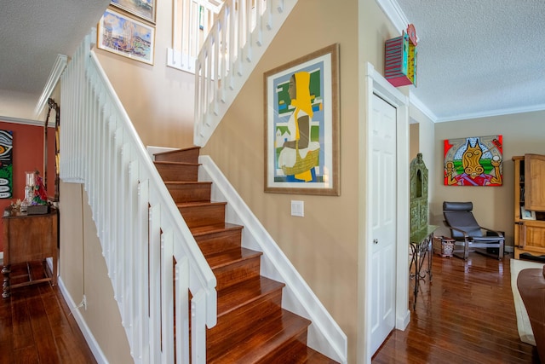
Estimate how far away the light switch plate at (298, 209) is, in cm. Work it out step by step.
Endpoints: (297, 200), (297, 216)
Actual size ≈ 12.6 cm
Size in the image = 216 - 200 = 16 px
Focal length ≈ 260 px
Distance = focal length × actual size / size in the image = 260 × 12.6 / 16 = 204.8 cm
